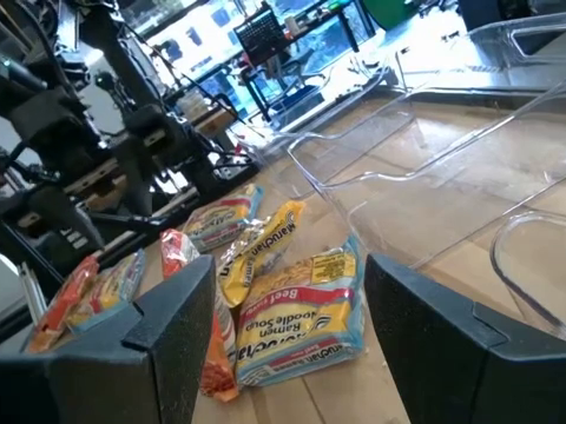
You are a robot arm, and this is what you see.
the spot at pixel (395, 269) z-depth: 3.8 in
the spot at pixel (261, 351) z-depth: 11.4 in
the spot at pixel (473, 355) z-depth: 2.6 in
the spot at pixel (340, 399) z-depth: 9.8 in
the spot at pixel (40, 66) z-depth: 15.0 in
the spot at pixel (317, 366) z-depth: 11.0 in
